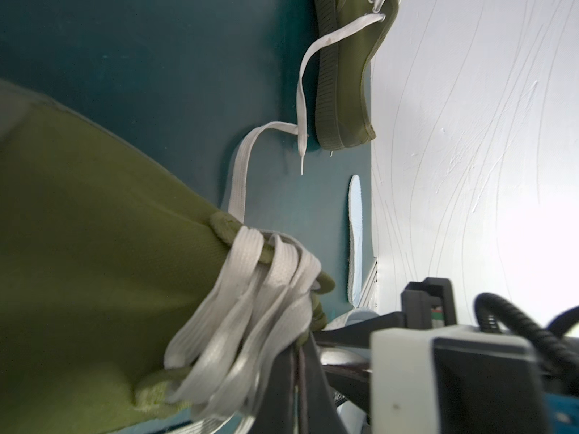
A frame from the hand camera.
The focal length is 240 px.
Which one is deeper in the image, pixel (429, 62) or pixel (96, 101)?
pixel (429, 62)

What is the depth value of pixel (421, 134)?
0.585 m

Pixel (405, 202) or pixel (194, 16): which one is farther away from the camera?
pixel (405, 202)

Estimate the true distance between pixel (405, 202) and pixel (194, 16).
0.624 m

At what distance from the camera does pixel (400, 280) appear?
0.709 m

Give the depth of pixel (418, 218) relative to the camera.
0.639 m

